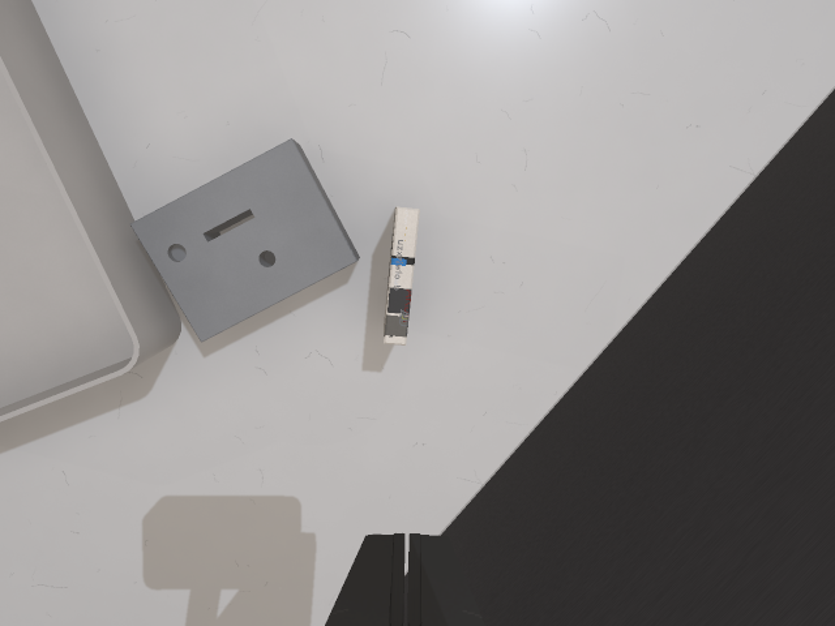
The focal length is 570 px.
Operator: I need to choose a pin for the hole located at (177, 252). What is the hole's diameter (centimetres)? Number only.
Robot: 0.8
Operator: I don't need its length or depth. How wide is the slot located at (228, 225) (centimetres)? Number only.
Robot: 0.4
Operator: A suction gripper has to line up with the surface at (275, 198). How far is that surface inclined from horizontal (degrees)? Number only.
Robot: 0
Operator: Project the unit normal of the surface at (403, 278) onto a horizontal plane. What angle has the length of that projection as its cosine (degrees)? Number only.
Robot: 89
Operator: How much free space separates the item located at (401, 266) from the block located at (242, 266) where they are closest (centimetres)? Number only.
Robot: 1.5
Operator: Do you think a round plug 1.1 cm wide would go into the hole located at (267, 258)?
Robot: No
